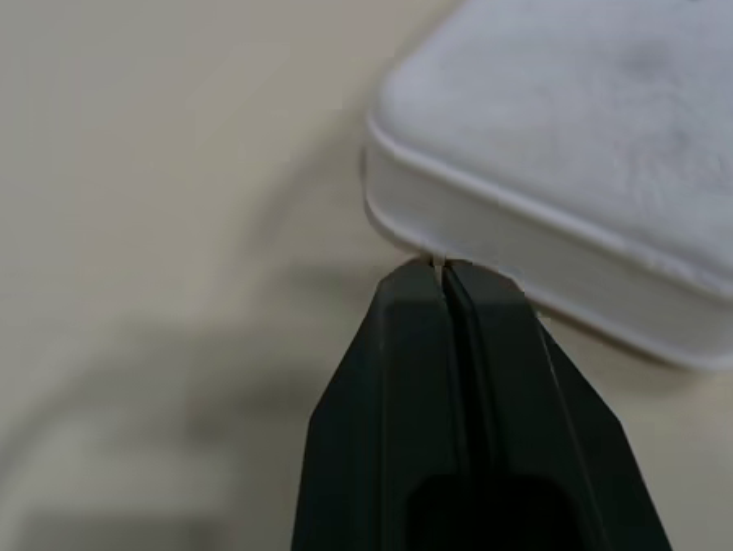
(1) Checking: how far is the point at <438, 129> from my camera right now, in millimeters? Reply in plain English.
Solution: Seen from the camera, the point at <438, 129> lies at a depth of 105 millimeters.
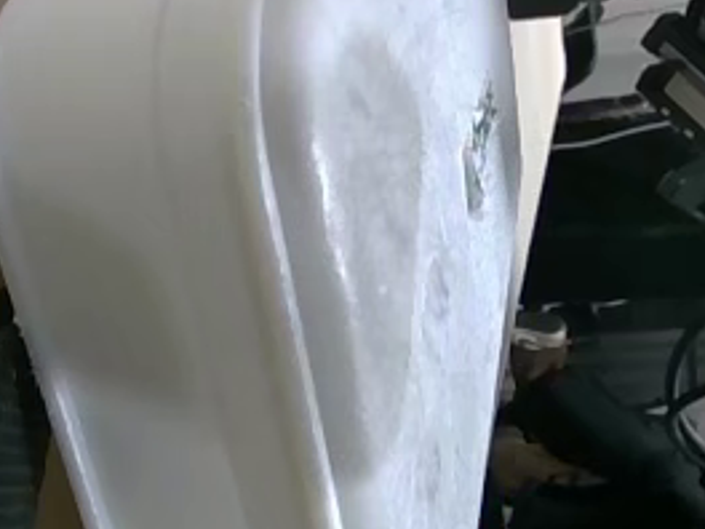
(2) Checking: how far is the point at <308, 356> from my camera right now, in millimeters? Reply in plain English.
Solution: Seen from the camera, the point at <308, 356> lies at a depth of 72 millimeters.
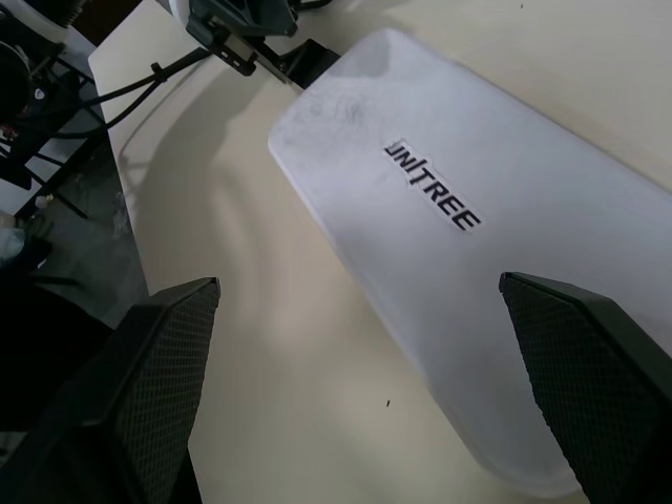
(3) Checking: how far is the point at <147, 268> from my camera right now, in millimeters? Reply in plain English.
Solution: Seen from the camera, the point at <147, 268> lies at a depth of 287 millimeters.
